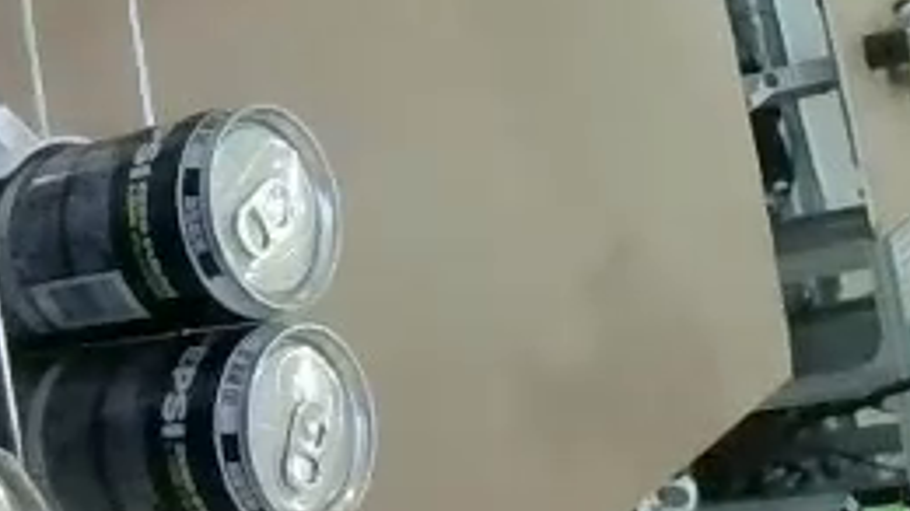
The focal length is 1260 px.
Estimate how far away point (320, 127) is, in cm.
60.4
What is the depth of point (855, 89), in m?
2.65
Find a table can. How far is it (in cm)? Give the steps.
Location: (194, 222)
Edges: (156, 132), (178, 327)
Span in pixels = sqrt((178 - 156)^2 + (327 - 132)^2) = 196 px
Physical span: about 5.0 cm
Distance from the camera = focal length * physical span / span in pixels = 1260 * 5.0 / 196 = 32.1 cm
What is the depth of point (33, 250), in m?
0.33
